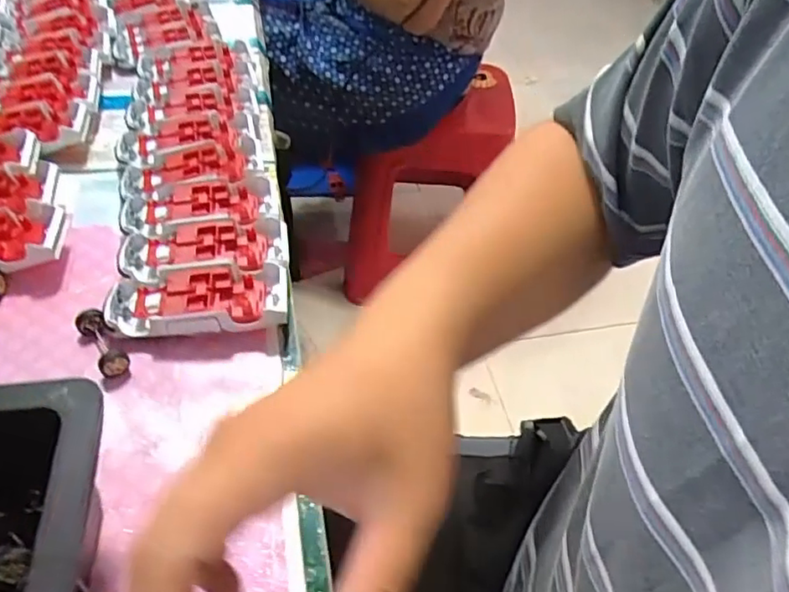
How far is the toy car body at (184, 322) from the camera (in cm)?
44.2
